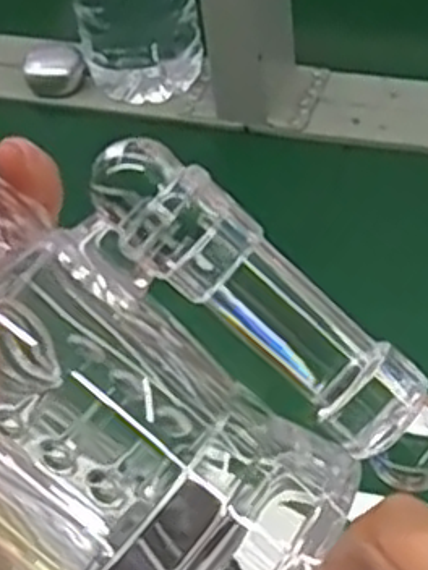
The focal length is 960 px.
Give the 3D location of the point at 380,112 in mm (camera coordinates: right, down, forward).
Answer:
(125, -128, 726)

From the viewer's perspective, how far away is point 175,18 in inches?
29.26

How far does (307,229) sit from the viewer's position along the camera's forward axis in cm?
74.2

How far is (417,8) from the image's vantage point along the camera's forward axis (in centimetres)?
104.8

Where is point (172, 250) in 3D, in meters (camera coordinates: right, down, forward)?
(-0.008, -0.007, 0.199)

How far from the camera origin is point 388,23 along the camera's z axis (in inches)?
41.75

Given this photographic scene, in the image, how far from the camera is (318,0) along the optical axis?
1.051 m

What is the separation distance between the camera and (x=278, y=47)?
0.732 metres

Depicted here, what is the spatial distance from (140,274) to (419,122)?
0.555 metres

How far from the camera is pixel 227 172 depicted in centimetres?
76.5

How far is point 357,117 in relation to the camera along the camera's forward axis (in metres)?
0.723

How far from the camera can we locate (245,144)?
0.752 meters

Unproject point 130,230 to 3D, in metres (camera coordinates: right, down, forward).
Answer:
(-0.016, -0.010, 0.195)
